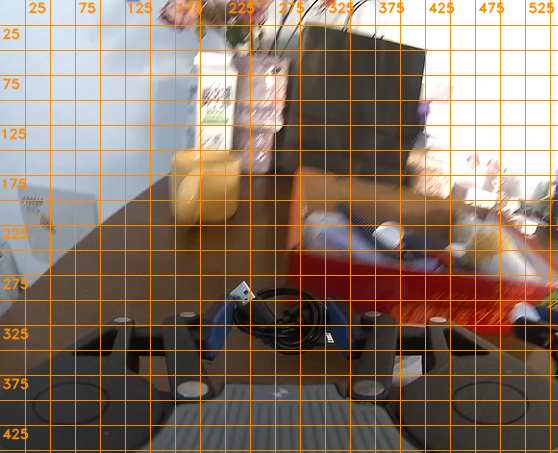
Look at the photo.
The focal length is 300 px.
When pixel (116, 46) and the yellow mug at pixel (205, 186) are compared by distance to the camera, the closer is the yellow mug at pixel (205, 186).
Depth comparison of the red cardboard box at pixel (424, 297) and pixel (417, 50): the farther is pixel (417, 50).
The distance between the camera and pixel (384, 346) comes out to 7.8 cm.
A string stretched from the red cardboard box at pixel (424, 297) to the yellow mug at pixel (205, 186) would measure 27.1 cm.
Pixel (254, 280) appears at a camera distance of 29.0 cm.
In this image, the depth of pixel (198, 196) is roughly 35.8 cm.
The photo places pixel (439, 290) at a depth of 21.1 cm.
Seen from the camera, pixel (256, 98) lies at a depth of 53.3 cm.
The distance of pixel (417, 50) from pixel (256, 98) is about 33.5 cm.
